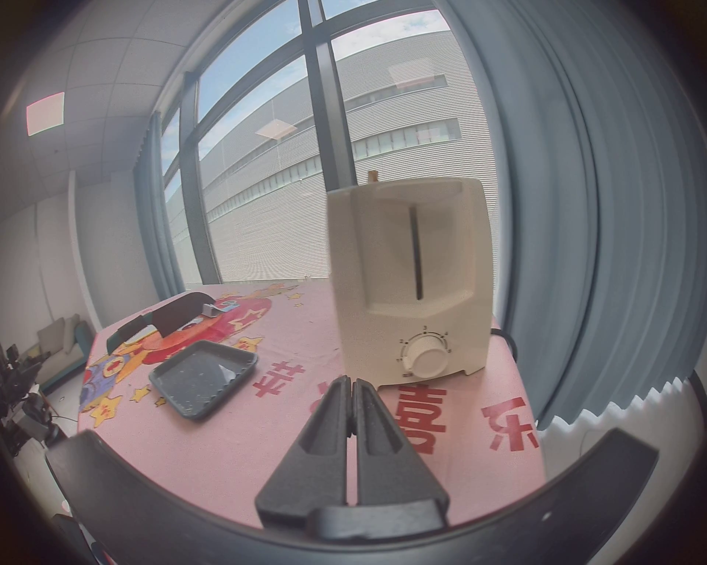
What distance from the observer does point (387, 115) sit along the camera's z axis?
620mm

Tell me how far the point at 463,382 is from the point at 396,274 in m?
0.12

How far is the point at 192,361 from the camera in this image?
0.21 meters

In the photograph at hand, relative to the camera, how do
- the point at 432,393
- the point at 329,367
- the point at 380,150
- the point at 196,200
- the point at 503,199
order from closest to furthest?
1. the point at 432,393
2. the point at 329,367
3. the point at 503,199
4. the point at 380,150
5. the point at 196,200

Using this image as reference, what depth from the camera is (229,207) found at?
1190 millimetres

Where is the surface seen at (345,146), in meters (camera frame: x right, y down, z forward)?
(-0.031, -0.580, 0.715)

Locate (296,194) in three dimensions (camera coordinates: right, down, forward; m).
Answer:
(-0.290, -0.453, 0.909)

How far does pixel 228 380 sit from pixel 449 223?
26.4 cm

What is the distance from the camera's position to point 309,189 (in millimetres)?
871

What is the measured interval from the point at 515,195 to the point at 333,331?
0.55 metres

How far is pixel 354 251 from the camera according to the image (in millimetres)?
122

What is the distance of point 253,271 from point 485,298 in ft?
4.66

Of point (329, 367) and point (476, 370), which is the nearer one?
point (476, 370)

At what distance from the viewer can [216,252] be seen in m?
1.46

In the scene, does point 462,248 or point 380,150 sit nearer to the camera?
point 462,248

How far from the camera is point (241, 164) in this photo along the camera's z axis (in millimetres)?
1009

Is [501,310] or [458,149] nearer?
[501,310]

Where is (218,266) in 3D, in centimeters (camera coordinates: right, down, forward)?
(-122.4, -14.0, 151.9)

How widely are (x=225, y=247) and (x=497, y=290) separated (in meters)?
1.74

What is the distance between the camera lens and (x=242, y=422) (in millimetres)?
127

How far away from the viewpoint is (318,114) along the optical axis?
0.62m

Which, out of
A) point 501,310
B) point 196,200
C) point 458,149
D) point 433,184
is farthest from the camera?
point 196,200

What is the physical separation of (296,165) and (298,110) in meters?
0.30
